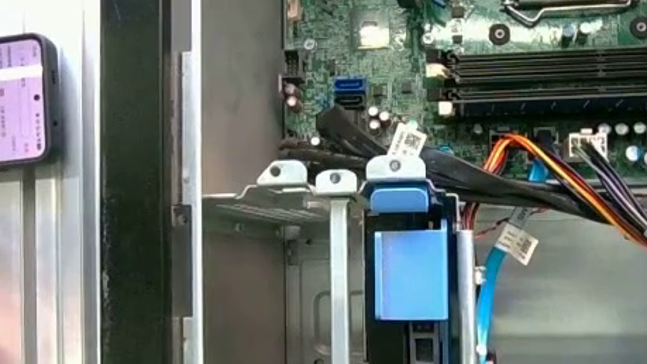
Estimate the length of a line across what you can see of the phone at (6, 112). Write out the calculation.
True span: about 8.0 cm
Edges: (6, 37), (6, 167)
Span in pixels = 167 - 37 = 130 px
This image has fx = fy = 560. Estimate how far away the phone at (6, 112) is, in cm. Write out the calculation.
Distance from the camera = focal length * true span / span in pixels = 560 * 8.0 / 130 = 34.5 cm
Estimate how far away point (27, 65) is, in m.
0.335
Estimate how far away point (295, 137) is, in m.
0.307
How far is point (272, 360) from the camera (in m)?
0.293
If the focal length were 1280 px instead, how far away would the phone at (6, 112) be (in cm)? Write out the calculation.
Distance from the camera = focal length * true span / span in pixels = 1280 * 8.0 / 130 = 78.8 cm
